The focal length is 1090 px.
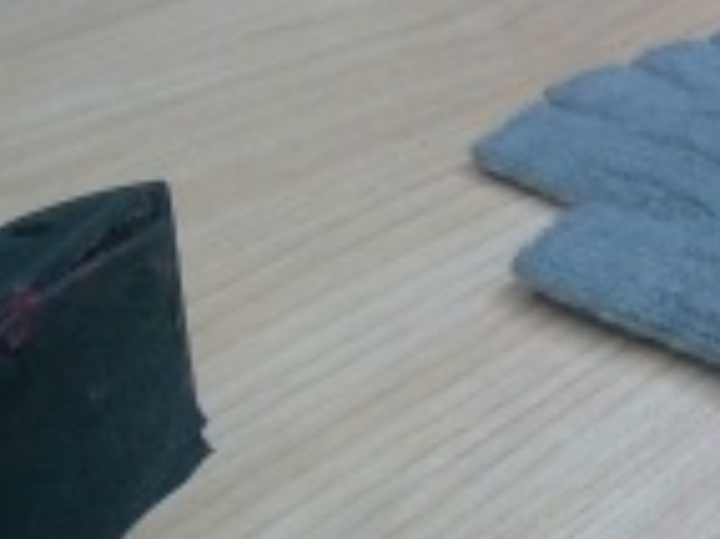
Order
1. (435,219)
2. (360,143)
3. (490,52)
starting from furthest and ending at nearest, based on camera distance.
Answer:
1. (490,52)
2. (360,143)
3. (435,219)

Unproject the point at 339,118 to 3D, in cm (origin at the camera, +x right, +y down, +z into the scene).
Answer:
(-0.4, -3.7, 27.0)

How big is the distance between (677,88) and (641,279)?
0.232 ft

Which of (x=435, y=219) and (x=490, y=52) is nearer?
(x=435, y=219)

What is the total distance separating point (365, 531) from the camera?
0.168 m

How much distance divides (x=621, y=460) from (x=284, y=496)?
0.171 ft

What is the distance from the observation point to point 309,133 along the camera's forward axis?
0.266 meters

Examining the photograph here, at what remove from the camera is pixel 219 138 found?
0.270 meters

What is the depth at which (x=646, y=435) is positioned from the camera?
17.2 centimetres

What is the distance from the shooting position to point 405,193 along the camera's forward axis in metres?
0.240

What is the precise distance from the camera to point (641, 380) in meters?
0.182

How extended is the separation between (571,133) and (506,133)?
0.050 ft

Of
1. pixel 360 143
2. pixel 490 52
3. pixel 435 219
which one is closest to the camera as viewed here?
pixel 435 219

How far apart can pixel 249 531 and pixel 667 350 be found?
74 millimetres

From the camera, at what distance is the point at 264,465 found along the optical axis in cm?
18.3

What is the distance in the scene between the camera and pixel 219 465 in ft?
0.605

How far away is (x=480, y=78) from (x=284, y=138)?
52mm

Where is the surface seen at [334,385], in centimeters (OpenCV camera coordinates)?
(-0.3, 2.0, 19.5)

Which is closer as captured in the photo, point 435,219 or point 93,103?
point 435,219

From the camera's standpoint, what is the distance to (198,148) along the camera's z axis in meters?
0.267

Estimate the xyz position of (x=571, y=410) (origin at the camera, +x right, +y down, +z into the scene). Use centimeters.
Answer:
(3.5, 2.3, 18.0)
